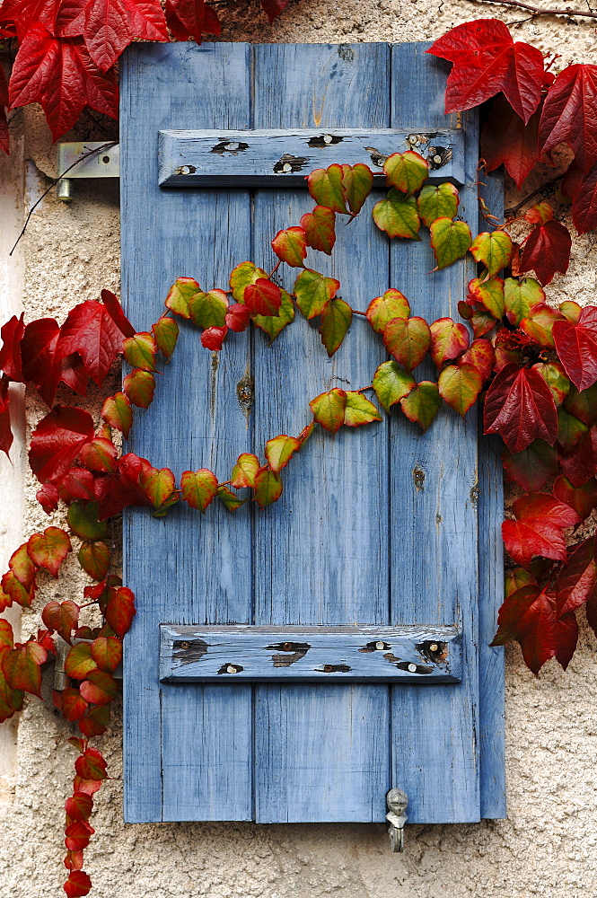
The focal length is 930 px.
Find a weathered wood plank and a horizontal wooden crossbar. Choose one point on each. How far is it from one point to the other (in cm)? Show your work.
Weathered wood plank: at (329, 470), depth: about 104.4 cm
Horizontal wooden crossbar: at (298, 155), depth: about 102.5 cm
Gap across the image: about 34.9 cm
Depth gap = 104.4 - 102.5 = 1.9 cm
Total distance = sqrt(gap across the image^2 + depth gap^2) = sqrt(34.9^2 + 1.9^2) = 35.0 cm
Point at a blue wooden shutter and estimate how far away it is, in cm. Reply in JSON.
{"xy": [337, 490], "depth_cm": 104.4}
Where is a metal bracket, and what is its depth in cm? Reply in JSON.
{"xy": [85, 163], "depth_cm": 107.6}
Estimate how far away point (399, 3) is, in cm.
109.3
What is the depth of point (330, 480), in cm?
104.4
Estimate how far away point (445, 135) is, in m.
1.030
